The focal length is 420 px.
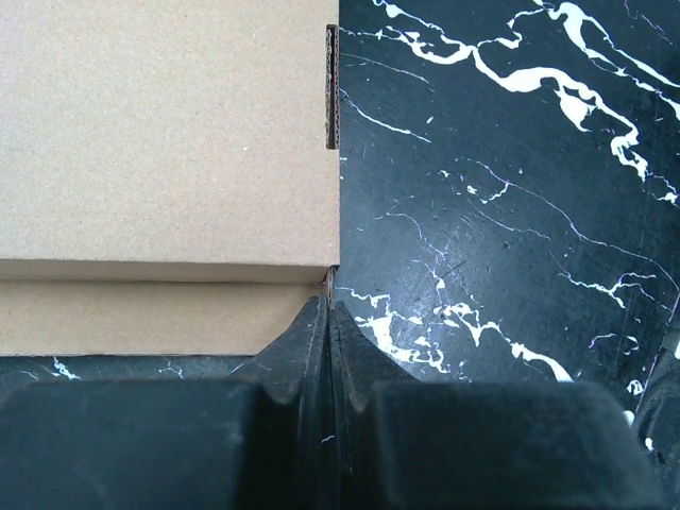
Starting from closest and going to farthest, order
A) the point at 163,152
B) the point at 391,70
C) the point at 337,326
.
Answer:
the point at 337,326, the point at 163,152, the point at 391,70

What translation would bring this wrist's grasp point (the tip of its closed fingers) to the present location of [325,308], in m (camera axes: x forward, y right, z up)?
(-0.015, 0.000, 0.003)

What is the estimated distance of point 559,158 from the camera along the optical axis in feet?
0.619

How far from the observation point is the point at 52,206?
0.128 meters

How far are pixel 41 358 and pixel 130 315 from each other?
33 mm

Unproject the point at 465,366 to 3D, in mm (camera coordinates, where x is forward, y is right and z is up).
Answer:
(165, 53, -43)

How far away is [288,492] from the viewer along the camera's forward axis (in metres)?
0.061

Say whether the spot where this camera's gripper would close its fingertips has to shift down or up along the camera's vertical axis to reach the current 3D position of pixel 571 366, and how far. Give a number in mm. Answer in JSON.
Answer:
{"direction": "down", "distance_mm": 26}

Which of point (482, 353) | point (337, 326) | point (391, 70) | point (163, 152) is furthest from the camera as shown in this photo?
point (391, 70)

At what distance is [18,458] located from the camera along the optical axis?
0.030m

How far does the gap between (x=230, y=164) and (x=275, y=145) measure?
0.017 m

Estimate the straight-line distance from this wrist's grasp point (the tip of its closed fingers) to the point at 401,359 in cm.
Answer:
3.8

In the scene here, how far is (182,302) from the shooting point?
0.162 metres

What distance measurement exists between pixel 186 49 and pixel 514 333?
0.164 metres

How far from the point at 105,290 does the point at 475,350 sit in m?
0.147

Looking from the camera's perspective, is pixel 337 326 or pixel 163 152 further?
pixel 163 152

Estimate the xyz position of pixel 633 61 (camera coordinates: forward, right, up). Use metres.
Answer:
(0.205, 0.150, 0.098)

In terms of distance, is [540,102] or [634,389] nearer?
[634,389]

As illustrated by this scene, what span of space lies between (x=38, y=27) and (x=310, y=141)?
100 mm

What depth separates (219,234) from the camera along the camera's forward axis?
0.131 m

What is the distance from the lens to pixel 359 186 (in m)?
0.175

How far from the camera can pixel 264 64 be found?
146 millimetres

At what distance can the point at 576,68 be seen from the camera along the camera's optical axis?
0.200m

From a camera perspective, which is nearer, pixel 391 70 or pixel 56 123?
pixel 56 123

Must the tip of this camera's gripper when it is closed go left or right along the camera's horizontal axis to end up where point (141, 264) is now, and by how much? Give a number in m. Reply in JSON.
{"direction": "left", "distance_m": 0.059}

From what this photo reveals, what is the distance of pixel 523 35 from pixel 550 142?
0.057m

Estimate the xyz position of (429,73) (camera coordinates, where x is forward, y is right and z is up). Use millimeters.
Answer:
(190, 45, 84)
